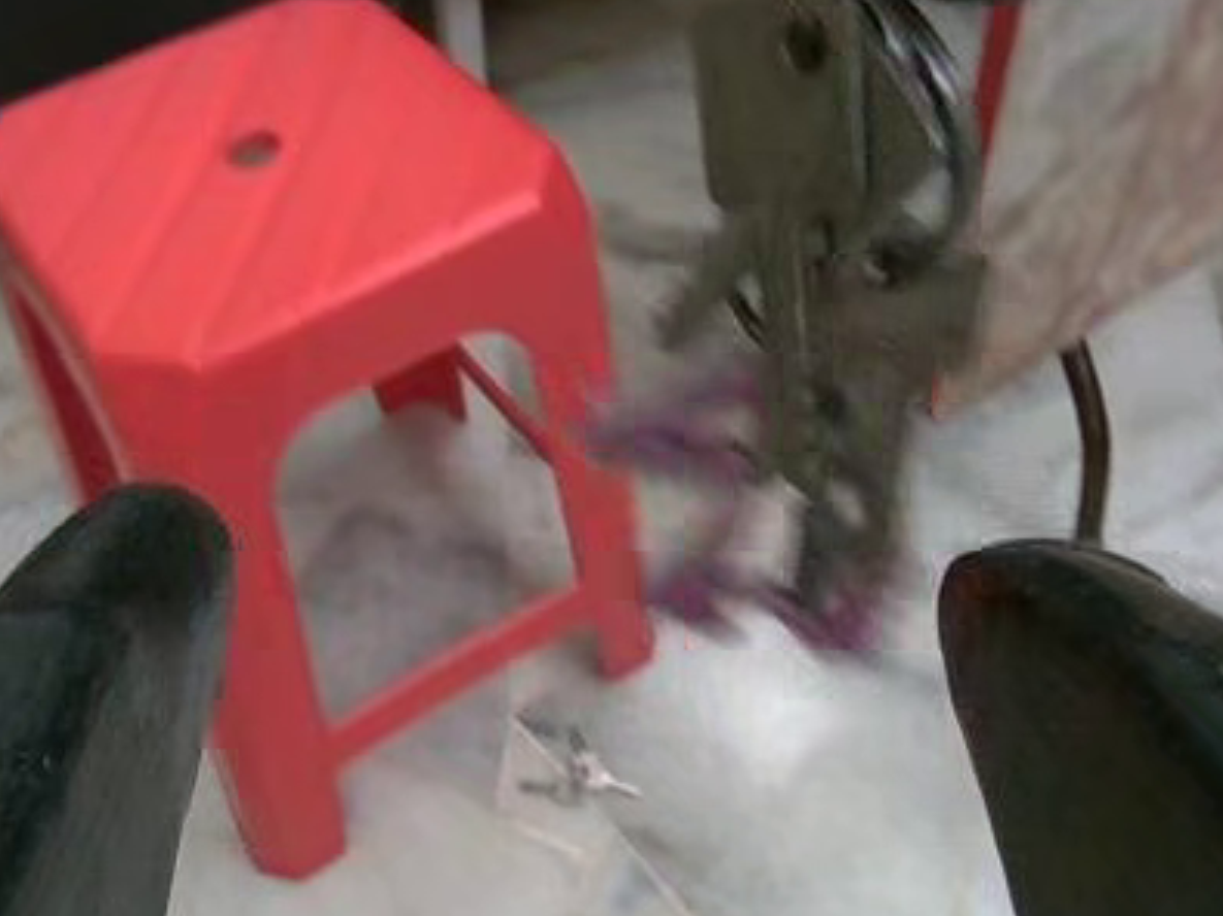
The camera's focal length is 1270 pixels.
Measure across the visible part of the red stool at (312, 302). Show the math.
Real size ~ 43.9 cm
Endpoints: (204, 28), (463, 684)
Apparent size = sqrt((463 - 204)**2 + (684 - 28)**2) = 705 px
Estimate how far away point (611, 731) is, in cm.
92.8
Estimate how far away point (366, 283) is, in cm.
59.3
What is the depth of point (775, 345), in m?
0.131
